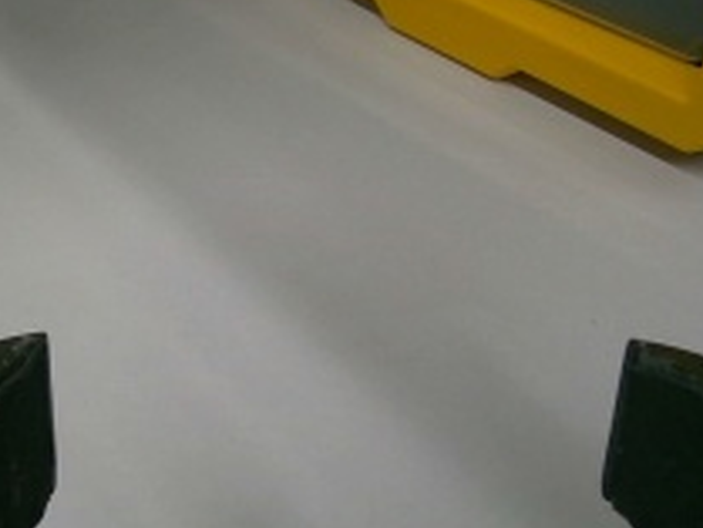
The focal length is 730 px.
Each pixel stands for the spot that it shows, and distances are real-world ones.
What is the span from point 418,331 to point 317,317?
2.7 centimetres

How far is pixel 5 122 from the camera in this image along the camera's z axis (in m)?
0.252

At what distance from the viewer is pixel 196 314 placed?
196 millimetres

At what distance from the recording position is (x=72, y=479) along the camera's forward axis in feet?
0.539

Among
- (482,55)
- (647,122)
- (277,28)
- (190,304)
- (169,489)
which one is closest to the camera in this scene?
(169,489)

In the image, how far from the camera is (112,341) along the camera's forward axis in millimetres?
190

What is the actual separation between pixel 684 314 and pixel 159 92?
0.182 meters

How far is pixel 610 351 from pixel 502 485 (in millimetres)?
47

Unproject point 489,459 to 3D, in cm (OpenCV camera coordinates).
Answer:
(3.1, 4.5, 16.9)

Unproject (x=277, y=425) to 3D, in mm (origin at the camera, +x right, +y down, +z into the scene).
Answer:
(-18, 39, 174)

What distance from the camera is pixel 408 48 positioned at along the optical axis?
274 mm

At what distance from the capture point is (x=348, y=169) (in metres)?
0.233

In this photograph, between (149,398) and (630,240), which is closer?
(149,398)

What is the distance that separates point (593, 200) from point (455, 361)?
0.070m

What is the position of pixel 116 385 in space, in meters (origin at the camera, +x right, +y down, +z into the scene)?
(-0.061, 0.031, 0.181)

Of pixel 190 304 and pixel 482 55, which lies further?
pixel 482 55

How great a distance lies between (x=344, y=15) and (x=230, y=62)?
5.0cm

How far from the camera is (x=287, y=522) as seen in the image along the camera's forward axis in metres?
0.158

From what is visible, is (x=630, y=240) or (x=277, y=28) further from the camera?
(x=277, y=28)

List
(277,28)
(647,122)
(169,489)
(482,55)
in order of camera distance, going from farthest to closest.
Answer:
(277,28), (482,55), (647,122), (169,489)

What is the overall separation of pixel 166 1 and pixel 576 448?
23.6cm

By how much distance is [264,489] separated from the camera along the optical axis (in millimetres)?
163

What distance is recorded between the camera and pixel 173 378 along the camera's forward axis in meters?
0.182
